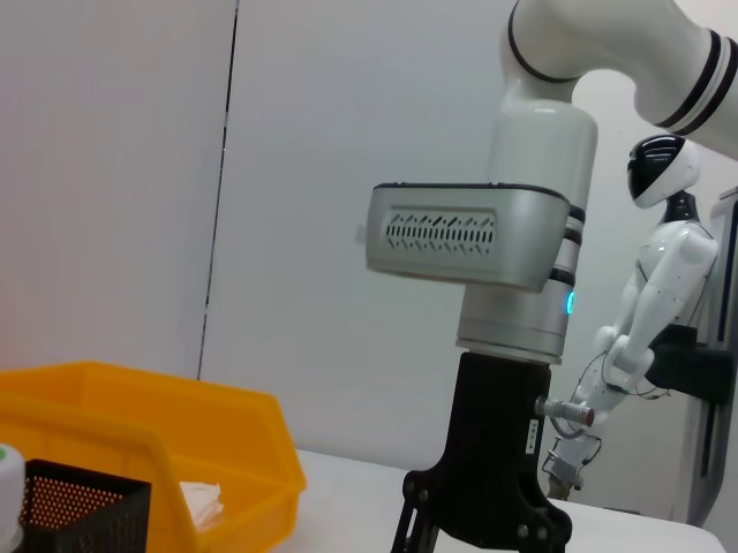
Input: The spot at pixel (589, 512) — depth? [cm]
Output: 73.0 cm.
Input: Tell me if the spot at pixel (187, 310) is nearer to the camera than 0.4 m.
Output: No.
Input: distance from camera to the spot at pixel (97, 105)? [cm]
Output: 66.7 cm.
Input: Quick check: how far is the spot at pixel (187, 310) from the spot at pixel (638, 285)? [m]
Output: 1.573 m.
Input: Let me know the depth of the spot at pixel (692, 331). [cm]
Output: 188.6 cm.
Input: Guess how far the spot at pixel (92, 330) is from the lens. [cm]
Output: 69.6 cm.
